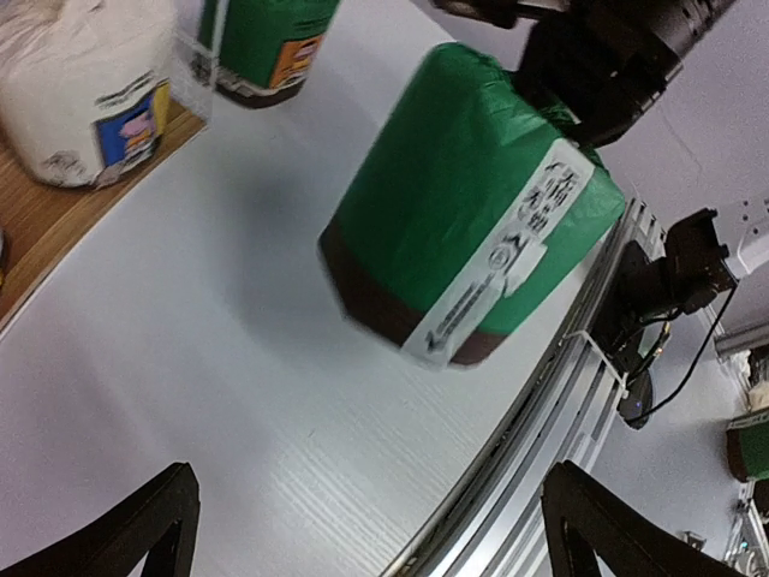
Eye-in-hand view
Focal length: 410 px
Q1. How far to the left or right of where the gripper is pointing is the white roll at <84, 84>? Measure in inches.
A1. Left: 6 in.

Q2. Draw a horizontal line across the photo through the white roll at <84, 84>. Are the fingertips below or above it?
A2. Below.

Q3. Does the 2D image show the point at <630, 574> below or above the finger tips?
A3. Below.

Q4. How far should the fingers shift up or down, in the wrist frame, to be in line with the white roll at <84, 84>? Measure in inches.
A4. Up: 4 in.

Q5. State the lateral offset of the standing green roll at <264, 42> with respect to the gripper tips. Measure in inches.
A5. Left: 3 in.

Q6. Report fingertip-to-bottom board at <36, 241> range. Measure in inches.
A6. About 11 in.

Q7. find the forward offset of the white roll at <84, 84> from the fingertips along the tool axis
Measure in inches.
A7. About 5 in.

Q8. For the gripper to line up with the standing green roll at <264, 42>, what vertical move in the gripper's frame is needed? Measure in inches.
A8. Up: 5 in.

